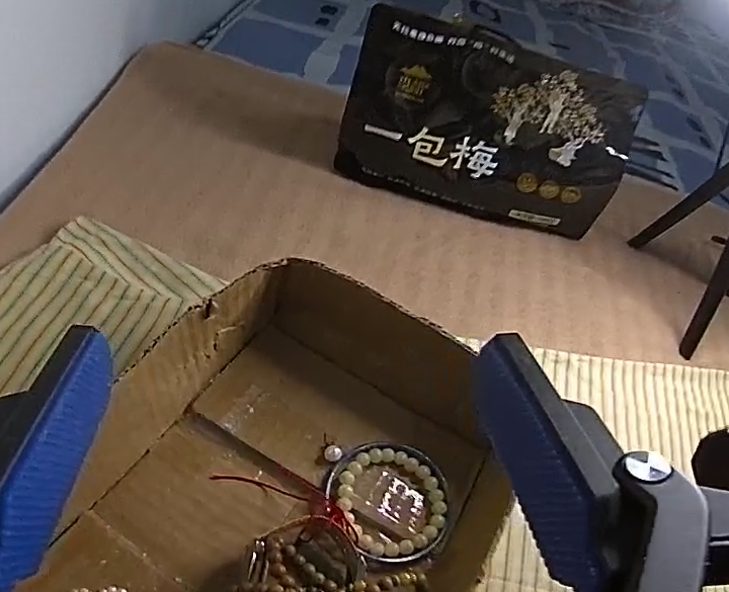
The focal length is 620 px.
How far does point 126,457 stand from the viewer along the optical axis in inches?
11.13

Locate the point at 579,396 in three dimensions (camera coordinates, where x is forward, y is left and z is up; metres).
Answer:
(0.402, -0.145, -0.071)

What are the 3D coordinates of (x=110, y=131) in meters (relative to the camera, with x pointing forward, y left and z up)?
(0.466, 0.207, 0.131)

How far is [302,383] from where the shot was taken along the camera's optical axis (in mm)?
351

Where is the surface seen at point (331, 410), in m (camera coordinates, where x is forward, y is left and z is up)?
(0.344, 0.017, -0.064)

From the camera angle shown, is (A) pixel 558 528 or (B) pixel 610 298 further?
(B) pixel 610 298

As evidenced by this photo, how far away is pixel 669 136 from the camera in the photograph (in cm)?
76.8

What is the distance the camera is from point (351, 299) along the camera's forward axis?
1.105 feet

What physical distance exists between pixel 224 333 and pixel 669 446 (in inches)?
11.96

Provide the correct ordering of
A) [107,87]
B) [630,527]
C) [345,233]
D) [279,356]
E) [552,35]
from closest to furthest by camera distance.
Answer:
1. [630,527]
2. [279,356]
3. [345,233]
4. [107,87]
5. [552,35]

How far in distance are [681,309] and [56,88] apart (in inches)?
21.80

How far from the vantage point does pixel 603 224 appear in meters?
0.558

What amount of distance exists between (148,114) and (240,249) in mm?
171

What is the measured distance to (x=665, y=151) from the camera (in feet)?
2.370

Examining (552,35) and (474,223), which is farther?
(552,35)

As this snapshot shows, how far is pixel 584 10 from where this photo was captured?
1.046 metres

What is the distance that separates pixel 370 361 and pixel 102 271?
174 mm

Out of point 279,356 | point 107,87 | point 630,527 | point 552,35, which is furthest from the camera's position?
point 552,35

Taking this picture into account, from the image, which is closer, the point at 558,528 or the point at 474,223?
the point at 558,528

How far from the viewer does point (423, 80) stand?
17.82 inches

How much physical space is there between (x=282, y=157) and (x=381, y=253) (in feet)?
0.414

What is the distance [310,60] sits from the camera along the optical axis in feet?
2.222

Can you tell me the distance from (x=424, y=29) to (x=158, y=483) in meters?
0.354
